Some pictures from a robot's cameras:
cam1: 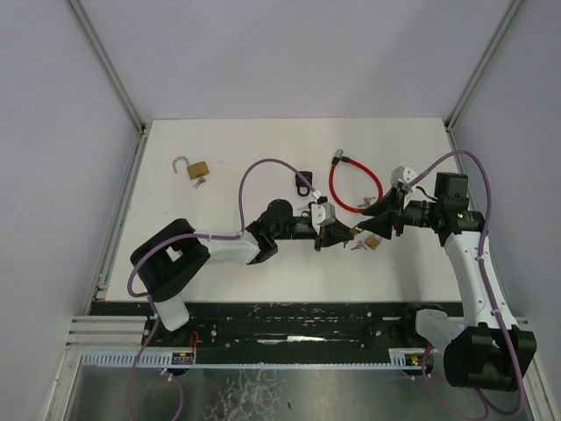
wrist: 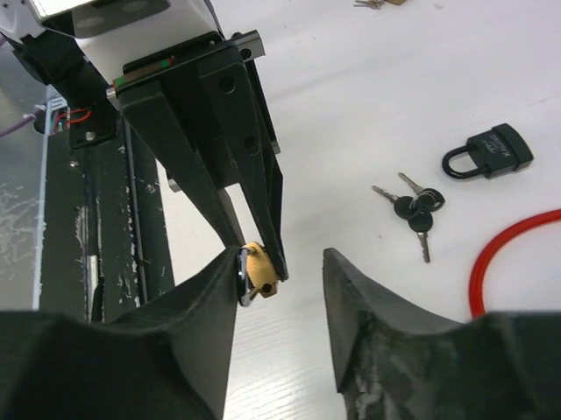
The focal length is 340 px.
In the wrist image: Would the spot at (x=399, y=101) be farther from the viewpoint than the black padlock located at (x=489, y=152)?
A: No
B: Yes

B

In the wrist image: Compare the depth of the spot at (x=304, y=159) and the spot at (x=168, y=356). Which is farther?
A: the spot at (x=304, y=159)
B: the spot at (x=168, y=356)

A

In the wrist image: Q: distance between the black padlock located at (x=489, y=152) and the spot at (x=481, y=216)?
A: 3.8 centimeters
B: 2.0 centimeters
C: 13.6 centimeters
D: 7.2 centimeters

D

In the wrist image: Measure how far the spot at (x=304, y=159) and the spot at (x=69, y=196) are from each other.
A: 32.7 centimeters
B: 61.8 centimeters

A

